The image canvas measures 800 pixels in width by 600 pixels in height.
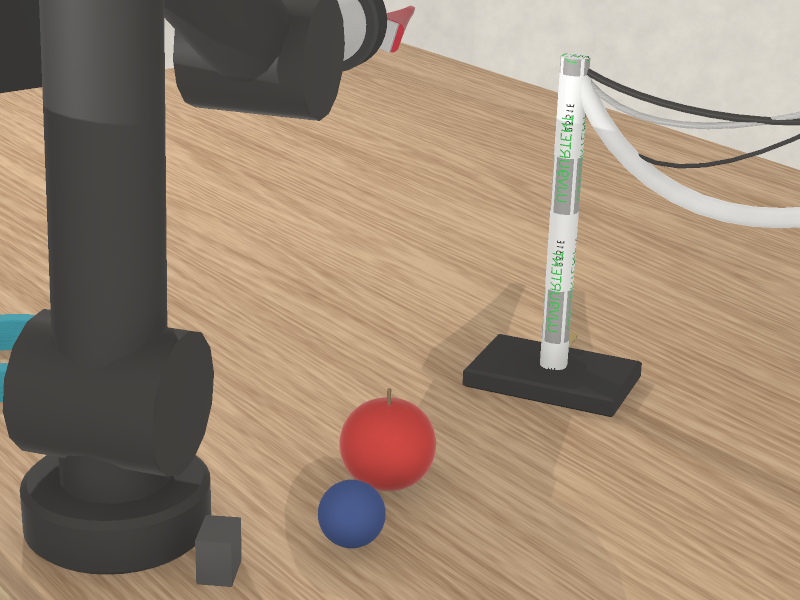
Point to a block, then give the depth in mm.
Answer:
(218, 550), 845 mm

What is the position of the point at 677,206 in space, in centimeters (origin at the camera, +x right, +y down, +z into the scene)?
(27.0, -9.1, 148.4)

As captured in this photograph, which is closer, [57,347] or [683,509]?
[57,347]

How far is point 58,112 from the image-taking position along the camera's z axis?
794 mm

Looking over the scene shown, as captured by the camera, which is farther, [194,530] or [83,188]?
[194,530]

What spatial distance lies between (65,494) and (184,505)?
2.73 inches

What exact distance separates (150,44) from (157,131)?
0.048m

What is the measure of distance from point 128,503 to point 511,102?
106.1 cm

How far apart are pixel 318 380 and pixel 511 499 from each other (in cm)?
20.9

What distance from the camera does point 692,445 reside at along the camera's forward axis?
102.4 centimetres

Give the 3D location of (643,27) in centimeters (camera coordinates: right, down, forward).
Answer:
(56.0, -62.6, 349.8)

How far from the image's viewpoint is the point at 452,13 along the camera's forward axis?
3.598m

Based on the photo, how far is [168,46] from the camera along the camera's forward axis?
12.497 feet

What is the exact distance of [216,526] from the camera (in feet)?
2.816

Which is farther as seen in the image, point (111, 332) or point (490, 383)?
point (490, 383)

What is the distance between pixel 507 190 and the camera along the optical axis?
151.6 cm

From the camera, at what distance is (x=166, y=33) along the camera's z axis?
3797mm

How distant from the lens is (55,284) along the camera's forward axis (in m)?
0.832
